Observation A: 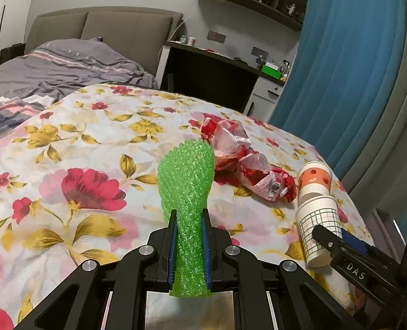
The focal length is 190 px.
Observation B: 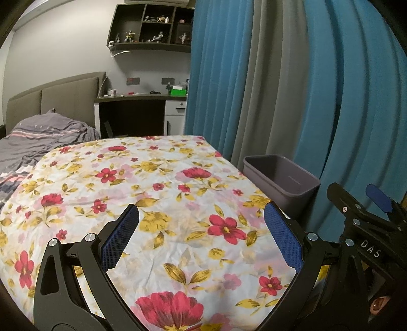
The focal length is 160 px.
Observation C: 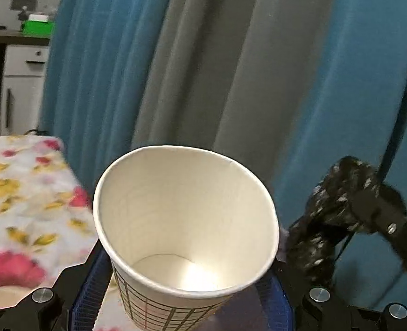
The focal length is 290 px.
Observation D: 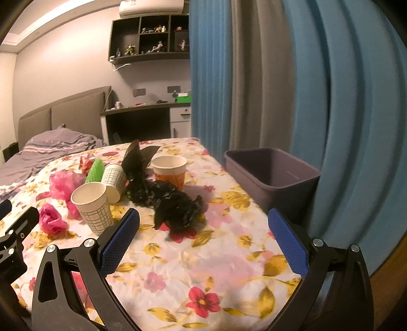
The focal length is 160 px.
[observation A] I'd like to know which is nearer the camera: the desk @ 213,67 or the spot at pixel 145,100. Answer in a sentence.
Checking the desk @ 213,67 against the spot at pixel 145,100, the one with less depth is the spot at pixel 145,100.
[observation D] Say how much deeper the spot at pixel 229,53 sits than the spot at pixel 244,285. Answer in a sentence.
Seen from the camera, the spot at pixel 229,53 lies further off than the spot at pixel 244,285 by about 417 mm.
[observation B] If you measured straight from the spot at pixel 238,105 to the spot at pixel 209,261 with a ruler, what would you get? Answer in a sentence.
The straight-line distance between the spot at pixel 238,105 and the spot at pixel 209,261 is 680 mm.
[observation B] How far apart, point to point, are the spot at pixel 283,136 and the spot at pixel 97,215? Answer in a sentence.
Measured in 3D, the distance from the spot at pixel 283,136 to the spot at pixel 97,215 is 667 mm.
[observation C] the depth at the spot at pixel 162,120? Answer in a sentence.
Looking through the camera, the spot at pixel 162,120 is about 486 mm away.
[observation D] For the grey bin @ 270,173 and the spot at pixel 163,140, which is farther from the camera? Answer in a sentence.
Depth comparison of the grey bin @ 270,173 and the spot at pixel 163,140: the farther is the spot at pixel 163,140.
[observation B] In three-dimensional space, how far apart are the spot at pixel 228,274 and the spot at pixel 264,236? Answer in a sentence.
A straight line from the spot at pixel 228,274 to the spot at pixel 264,236 would be 117 mm long.
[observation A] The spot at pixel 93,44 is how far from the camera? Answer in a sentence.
Seen from the camera, the spot at pixel 93,44 lies at a depth of 1106 mm.
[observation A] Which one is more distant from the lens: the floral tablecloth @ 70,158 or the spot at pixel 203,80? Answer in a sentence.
Between the floral tablecloth @ 70,158 and the spot at pixel 203,80, the more distant from the lens is the spot at pixel 203,80.
